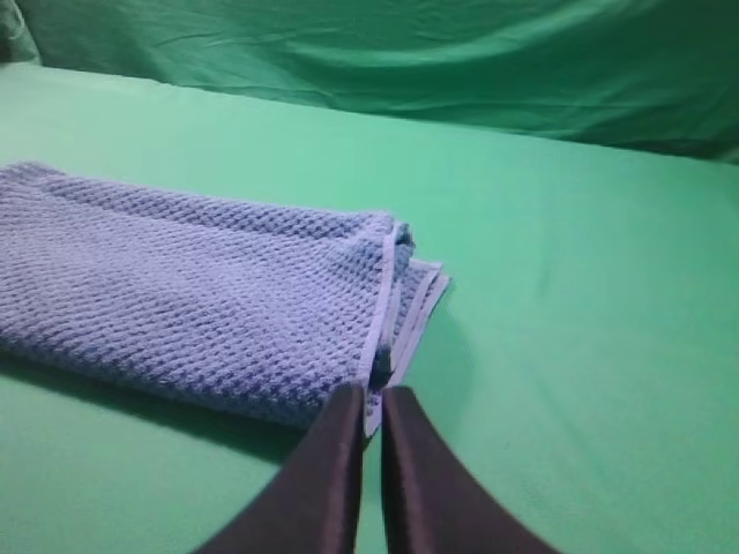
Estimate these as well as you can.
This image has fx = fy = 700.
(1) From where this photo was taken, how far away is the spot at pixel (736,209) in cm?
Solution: Somewhere near 59.7 centimeters.
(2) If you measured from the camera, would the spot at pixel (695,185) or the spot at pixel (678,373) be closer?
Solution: Pretty sure it's the spot at pixel (678,373).
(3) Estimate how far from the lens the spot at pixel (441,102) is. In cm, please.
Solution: 80.7 centimeters.
